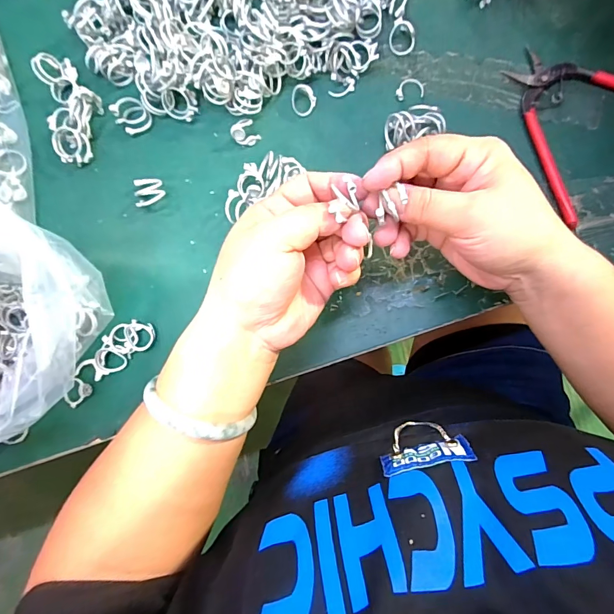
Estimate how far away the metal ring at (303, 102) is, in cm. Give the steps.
Endpoints: (303, 83), (303, 117)
Physical span ≈ 2.7 cm
Span in pixels = 117 - 83 = 34 px
Focal length ≈ 390 px
Distance = focal length × physical span / span in pixels = 390 × 2.7 / 34 = 31.0 cm
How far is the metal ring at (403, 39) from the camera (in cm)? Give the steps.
Endpoints: (400, 17), (400, 56)
Physical span ≈ 3.2 cm
Span in pixels = 56 - 17 = 39 px
Distance = focal length × physical span / span in pixels = 390 × 3.2 / 39 = 32.0 cm
